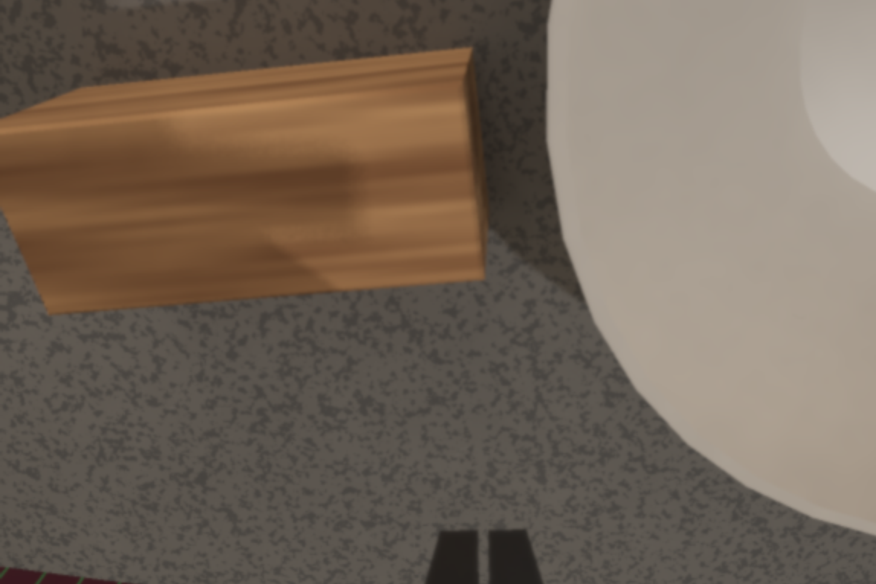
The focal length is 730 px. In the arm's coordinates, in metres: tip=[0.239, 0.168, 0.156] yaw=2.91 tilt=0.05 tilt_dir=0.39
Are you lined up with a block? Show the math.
Block: pixel (251, 183)
Going straight down, the gripper lands at: (492, 319)
Offset right in the picture ≈ -0.043 m
Offset up in the picture ≈ 0.051 m
Picture right, in the arm's axes = (cos(yaw), sin(yaw)) = (cos(2.91), sin(2.91)) = (-0.973, 0.230)
Picture up, in the arm's axes = (-sin(yaw), cos(yaw)) = (-0.230, -0.973)
Move = offset right · picture right + offset up · picture up = -0.043 · (-0.973, 0.230) + 0.051 · (-0.230, -0.973) = (0.030, -0.060) m
Target = tip + move = (0.239, 0.168) + (0.030, -0.060) = (0.269, 0.108) m
Length of the move = √(0.030² + (-0.060)²) = 0.067 m
Lined up (within 0.02 m)? 0.067 ≥ 0.02, so no
